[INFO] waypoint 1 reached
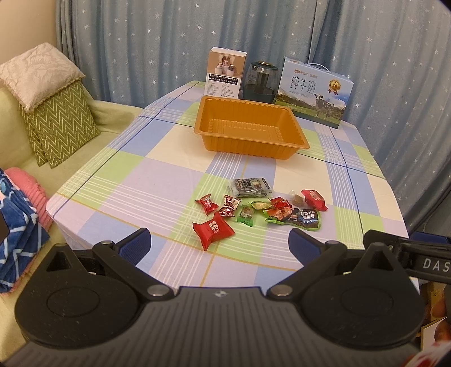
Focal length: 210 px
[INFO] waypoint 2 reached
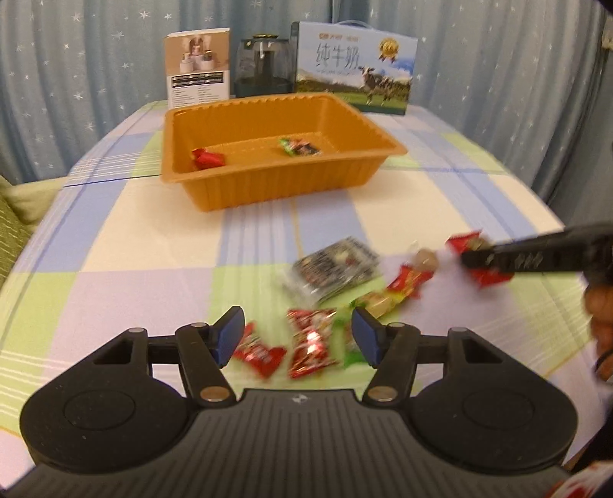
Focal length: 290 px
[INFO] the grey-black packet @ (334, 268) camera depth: 23 centimeters
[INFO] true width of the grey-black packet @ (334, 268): 4 centimeters
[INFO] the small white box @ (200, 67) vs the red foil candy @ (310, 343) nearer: The red foil candy
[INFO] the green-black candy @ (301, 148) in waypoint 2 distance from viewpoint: 38 centimeters
